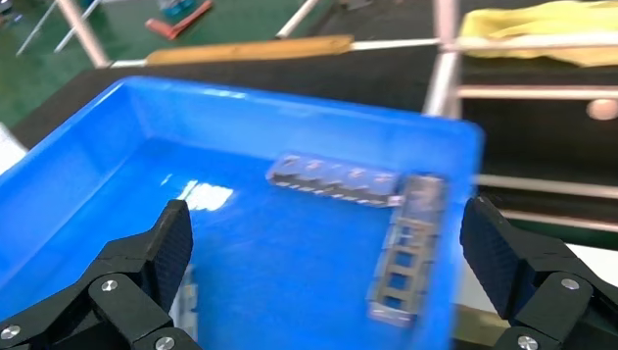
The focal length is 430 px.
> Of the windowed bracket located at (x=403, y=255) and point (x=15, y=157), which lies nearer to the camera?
windowed bracket located at (x=403, y=255)
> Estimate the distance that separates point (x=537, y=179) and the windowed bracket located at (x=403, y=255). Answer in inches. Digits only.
38.7
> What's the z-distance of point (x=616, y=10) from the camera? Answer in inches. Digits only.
34.4
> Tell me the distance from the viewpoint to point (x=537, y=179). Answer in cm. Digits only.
115.4
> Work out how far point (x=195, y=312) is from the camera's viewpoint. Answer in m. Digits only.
0.327
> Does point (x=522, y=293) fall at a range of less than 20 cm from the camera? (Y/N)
Y
